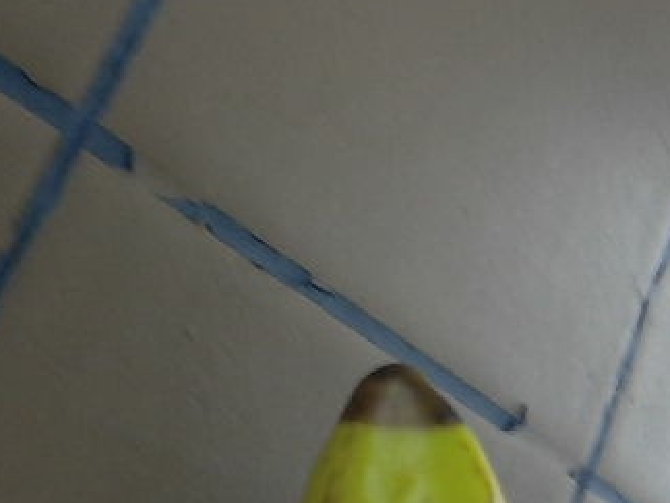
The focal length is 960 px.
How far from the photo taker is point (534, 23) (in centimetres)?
48.9

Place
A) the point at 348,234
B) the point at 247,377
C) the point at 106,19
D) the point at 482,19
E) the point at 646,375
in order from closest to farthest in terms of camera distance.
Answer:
the point at 106,19, the point at 247,377, the point at 348,234, the point at 482,19, the point at 646,375

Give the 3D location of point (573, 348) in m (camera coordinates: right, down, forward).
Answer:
(0.137, 0.056, 0.562)

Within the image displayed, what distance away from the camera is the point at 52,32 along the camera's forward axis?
12.34 inches

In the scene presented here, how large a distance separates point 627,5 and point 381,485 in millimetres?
427

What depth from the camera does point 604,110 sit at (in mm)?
546

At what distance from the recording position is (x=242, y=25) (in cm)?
36.5

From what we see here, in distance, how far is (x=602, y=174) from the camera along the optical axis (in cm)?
55.5

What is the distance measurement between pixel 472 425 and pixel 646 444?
0.187 meters

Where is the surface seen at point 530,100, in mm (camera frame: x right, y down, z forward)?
(101, -78, 496)

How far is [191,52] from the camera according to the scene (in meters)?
0.351

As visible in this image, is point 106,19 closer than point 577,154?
Yes

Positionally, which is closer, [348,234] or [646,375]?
[348,234]

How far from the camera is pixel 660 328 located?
0.627 metres

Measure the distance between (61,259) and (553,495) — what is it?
0.352 meters

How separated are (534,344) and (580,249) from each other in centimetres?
6.2

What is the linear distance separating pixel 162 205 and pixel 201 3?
0.251 ft

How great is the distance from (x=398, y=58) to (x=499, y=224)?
114 mm

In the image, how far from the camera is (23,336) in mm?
326

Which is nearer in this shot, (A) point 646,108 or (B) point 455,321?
(B) point 455,321

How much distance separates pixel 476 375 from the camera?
0.502m

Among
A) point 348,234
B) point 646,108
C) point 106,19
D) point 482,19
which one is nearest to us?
point 106,19

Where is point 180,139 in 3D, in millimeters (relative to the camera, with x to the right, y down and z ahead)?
(-57, -42, 355)
